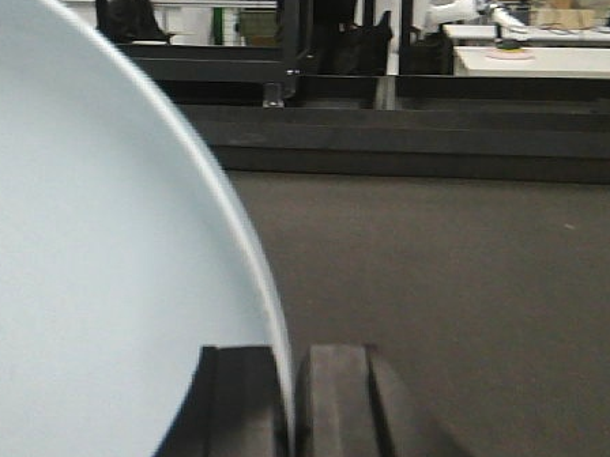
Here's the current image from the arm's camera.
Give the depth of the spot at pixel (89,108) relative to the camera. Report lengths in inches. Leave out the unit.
5.3
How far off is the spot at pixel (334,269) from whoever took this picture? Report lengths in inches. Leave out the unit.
30.8
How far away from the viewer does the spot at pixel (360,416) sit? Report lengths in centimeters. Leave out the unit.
9.0
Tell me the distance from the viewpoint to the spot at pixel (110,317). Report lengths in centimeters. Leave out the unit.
14.2
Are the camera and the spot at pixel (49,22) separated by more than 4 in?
yes
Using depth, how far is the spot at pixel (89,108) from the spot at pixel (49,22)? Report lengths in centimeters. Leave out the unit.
1.8
